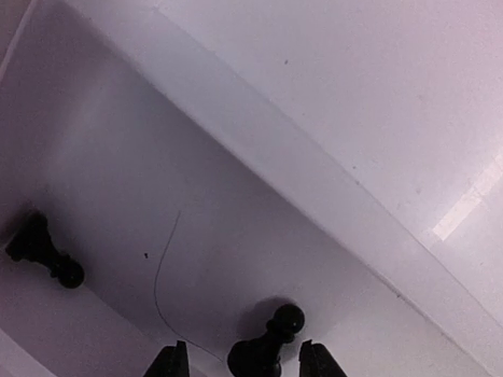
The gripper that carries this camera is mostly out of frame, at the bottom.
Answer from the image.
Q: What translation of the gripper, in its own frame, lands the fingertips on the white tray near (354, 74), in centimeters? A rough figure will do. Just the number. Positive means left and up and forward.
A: -2, 7, 1
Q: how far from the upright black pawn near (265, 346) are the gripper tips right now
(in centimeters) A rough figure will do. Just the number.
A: 1
